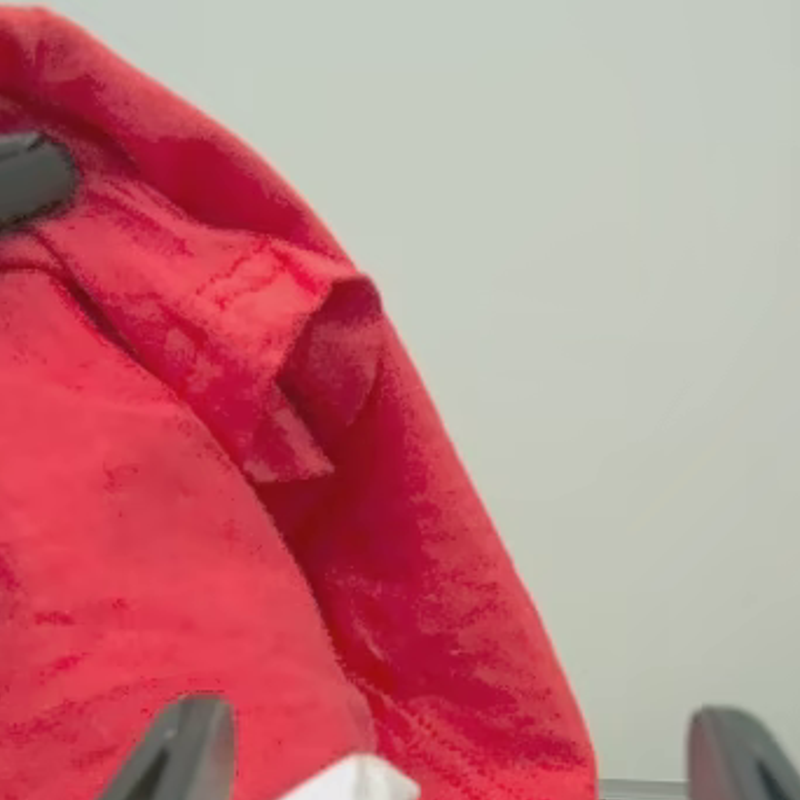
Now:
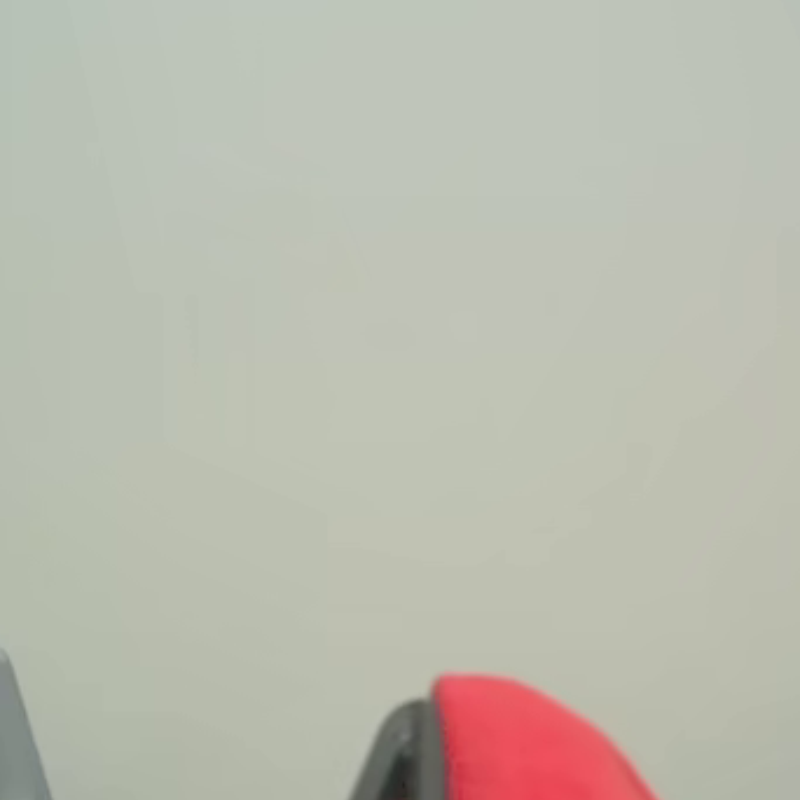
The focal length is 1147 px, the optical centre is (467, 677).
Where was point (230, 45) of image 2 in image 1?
out of view
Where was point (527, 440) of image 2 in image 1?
[421, 335]
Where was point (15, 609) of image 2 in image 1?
out of view
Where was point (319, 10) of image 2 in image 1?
out of view
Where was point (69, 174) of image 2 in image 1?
out of view
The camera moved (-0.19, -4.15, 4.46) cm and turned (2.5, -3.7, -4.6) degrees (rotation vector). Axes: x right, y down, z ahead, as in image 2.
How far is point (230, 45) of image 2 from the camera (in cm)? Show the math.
In image 1: out of view, so can't triangulate
Depth by eye ≈ 63.2 cm
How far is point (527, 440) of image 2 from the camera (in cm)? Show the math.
In image 1: (421, 335)
Lens distortion: small
Corrected for the turn = (421, 335) rotated by (-2.5, 3.7, 4.6) degrees = (520, 389)
Disparity in y = 389 - 440 = -51 px
Pixels from centre = 389 - 677 = -288 px
Depth = (focal length × move down - pixels from centre × move ahead) / disparity = (1147 × (-4.15) - (-288) × 4.46) / (-51) = (-4760.05 - (-1284.48)) / (-51) = -3475.57 / (-51) = 68.1 cm
